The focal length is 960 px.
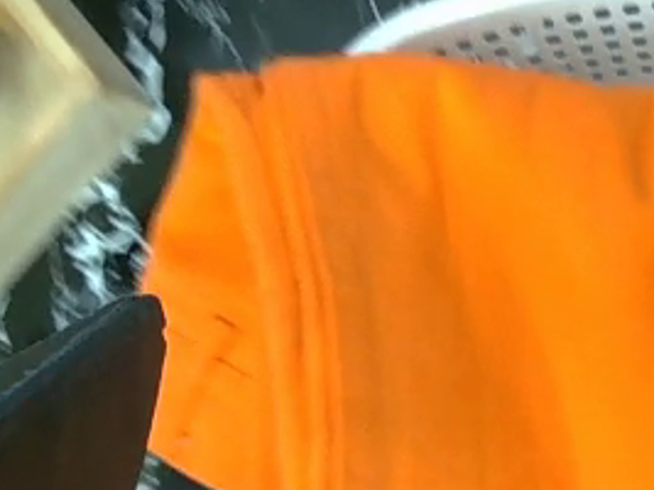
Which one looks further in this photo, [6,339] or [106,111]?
[6,339]

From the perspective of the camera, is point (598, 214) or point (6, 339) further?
point (6, 339)

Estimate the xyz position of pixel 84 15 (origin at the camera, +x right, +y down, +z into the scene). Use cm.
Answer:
(-14.2, -13.6, 58.0)

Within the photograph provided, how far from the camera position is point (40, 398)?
11.0cm

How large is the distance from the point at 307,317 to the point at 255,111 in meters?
0.08

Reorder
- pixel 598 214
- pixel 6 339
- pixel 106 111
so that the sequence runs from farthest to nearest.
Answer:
1. pixel 6 339
2. pixel 106 111
3. pixel 598 214

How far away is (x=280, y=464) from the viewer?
13.31 inches

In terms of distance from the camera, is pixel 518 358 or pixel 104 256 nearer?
pixel 518 358

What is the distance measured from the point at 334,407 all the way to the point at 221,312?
0.05 metres

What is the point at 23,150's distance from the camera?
509 mm

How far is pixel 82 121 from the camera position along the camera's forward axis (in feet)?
1.67

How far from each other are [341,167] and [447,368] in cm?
8.4

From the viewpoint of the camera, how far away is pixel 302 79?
1.197 ft

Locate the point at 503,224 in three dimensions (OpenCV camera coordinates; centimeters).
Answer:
(6.8, -0.8, 36.2)

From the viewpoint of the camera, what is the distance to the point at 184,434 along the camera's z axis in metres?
0.35

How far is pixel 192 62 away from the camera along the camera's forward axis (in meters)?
0.54

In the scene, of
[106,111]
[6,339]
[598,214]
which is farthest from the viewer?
[6,339]

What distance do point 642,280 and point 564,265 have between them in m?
0.03

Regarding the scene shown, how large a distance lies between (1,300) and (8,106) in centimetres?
11.3

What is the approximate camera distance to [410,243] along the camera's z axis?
0.36 m

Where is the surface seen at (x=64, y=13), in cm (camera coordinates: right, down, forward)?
(-14.3, -12.8, 54.2)

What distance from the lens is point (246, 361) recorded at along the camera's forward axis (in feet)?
1.15

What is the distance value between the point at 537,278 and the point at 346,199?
77 mm
